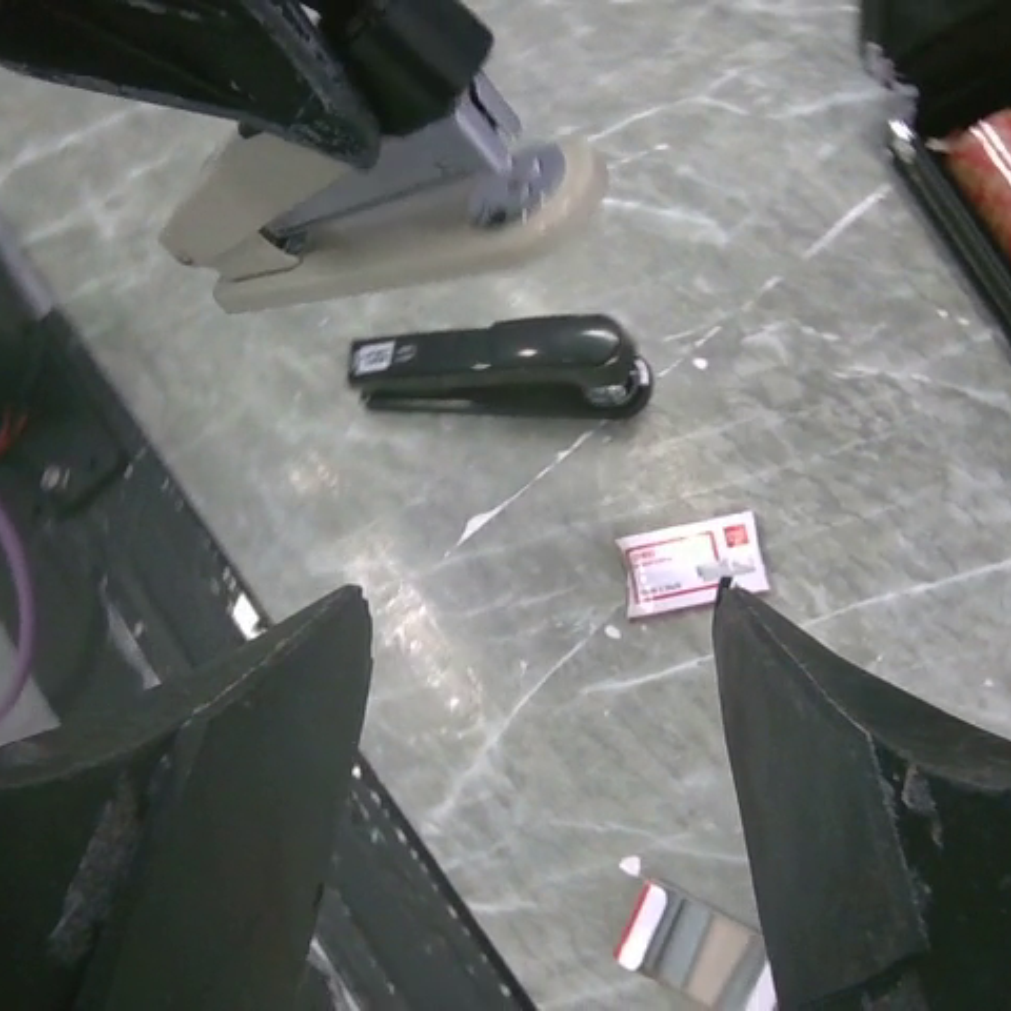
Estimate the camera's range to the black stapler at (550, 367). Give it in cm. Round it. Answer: 37cm
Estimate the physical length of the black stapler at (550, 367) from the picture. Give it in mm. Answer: 149mm
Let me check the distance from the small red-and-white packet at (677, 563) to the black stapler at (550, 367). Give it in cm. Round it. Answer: 11cm
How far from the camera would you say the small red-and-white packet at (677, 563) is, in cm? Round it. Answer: 39cm
